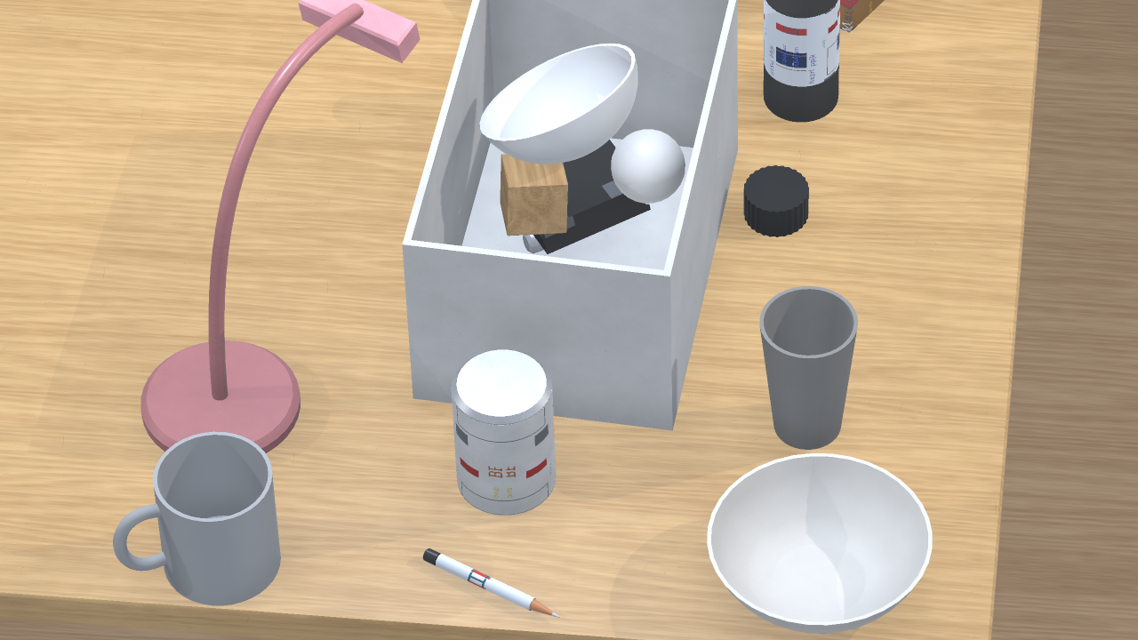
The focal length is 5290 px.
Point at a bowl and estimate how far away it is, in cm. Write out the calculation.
Pixel: (564, 105)
Edge pixels: (494, 144), (637, 72)
Size in pixels = sqrt((637 - 494)**2 + (144 - 72)**2) = 160 px
Physical size ~ 12.1 cm
Depth = focal length * physical size / size in pixels = 5290 * 12.1 / 160 = 400.1 cm
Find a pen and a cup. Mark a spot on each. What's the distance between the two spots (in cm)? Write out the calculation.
Pen: at (485, 582), depth ~ 387.8 cm
Cup: at (808, 363), depth ~ 388.3 cm
Difference across the image ~ 28.6 cm
Depth difference = 388.3 - 387.8 = 0.5 cm
Distance = sqrt(difference across the image**2 + depth difference**2) = sqrt(28.6**2 + 0.5**2) = 28.6 cm
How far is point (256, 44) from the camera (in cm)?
428.1
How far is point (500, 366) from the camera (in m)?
3.886
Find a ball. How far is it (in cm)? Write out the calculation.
Pixel: (648, 166)
Edge pixels: (631, 133), (664, 198)
Size in pixels = sqrt((664 - 631)**2 + (198 - 133)**2) = 73 px
Physical size ~ 5.5 cm
Depth = focal length * physical size / size in pixels = 5290 * 5.5 / 73 = 398.6 cm
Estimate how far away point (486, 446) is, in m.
3.874
